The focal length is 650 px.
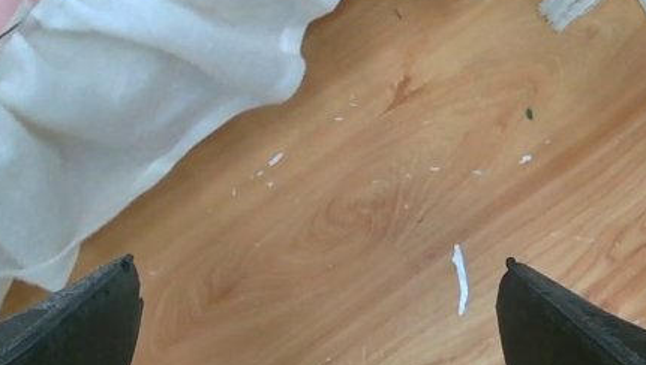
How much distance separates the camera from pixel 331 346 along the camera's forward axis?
0.29 m

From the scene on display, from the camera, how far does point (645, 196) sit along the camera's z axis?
32.4cm

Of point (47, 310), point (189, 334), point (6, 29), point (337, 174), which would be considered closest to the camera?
point (47, 310)

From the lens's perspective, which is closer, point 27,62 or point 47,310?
point 47,310

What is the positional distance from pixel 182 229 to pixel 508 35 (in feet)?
0.66

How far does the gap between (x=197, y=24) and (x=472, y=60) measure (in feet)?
0.57

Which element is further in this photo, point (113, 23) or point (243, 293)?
point (243, 293)

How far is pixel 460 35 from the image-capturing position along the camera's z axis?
0.35m

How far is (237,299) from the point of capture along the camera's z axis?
0.30m

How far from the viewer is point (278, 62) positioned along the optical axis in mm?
242

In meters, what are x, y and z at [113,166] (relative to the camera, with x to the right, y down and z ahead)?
(-0.080, -0.006, 0.246)

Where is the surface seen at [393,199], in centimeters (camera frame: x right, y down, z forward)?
(3.5, 0.9, 31.9)

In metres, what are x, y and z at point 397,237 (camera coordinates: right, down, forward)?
(0.036, 0.027, 0.313)

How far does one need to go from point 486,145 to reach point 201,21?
16.8 cm

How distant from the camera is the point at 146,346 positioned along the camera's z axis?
29.3 centimetres

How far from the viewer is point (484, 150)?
1.079 feet

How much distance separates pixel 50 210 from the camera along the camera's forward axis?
225 millimetres

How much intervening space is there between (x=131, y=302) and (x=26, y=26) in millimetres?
108

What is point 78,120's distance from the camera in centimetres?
22.0

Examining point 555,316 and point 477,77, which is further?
point 477,77

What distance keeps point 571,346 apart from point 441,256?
8.15 inches

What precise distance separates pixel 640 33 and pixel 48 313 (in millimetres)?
347

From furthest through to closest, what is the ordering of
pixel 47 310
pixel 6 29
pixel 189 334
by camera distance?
pixel 189 334 → pixel 6 29 → pixel 47 310
